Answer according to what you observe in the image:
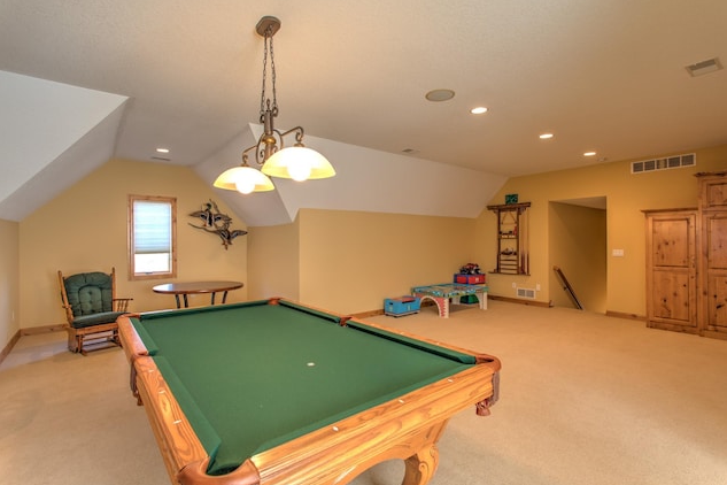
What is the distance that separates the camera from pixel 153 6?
204 centimetres

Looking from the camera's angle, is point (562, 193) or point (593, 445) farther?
point (562, 193)

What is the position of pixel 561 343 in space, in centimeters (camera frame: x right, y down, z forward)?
(253, 129, 463)

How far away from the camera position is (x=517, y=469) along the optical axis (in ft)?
6.97

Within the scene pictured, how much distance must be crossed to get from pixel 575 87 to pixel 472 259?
5.33 m

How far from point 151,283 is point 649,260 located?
7.77 meters

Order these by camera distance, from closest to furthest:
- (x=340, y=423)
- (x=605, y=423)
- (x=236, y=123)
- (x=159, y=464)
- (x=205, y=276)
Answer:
(x=340, y=423) < (x=159, y=464) < (x=605, y=423) < (x=236, y=123) < (x=205, y=276)

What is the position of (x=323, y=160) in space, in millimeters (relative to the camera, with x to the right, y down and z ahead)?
(-233, -475, 2094)

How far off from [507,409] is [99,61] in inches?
159

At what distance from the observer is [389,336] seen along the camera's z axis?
2.16 meters

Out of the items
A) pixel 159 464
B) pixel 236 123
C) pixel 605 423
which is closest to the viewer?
pixel 159 464

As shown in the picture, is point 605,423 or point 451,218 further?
point 451,218

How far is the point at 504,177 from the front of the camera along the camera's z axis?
24.7 ft

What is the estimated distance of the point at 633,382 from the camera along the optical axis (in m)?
3.37

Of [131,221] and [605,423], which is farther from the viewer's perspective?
[131,221]

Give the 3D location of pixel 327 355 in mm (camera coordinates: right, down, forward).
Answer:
(-189, 599, 1916)

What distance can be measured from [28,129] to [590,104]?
5.00m

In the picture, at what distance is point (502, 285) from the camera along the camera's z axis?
25.0ft

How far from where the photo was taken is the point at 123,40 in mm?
2382

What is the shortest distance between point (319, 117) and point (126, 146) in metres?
2.94

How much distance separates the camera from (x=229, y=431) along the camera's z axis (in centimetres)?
118

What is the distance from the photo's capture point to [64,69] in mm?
2764

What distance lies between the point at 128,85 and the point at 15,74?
769 mm
